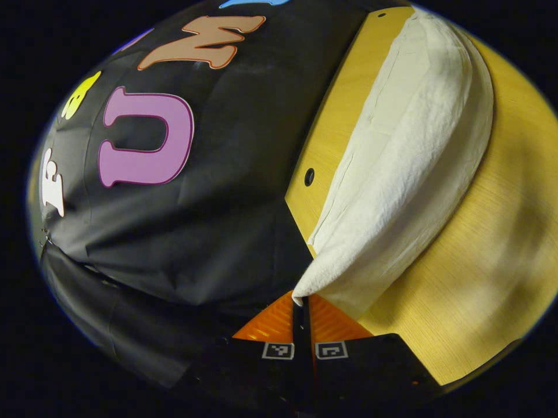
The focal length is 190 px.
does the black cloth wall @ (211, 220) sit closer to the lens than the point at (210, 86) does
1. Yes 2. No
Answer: 2. No
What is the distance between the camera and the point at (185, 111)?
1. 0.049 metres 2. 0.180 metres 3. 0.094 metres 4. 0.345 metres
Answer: 4. 0.345 metres
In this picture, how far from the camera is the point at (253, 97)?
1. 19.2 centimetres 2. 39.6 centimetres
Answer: 2. 39.6 centimetres
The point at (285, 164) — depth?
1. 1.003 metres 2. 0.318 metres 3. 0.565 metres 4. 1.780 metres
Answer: 3. 0.565 metres
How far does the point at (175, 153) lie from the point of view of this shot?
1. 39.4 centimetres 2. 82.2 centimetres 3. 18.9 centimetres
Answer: 1. 39.4 centimetres
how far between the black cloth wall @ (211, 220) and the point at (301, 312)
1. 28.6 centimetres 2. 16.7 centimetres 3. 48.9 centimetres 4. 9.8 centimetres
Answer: 3. 48.9 centimetres
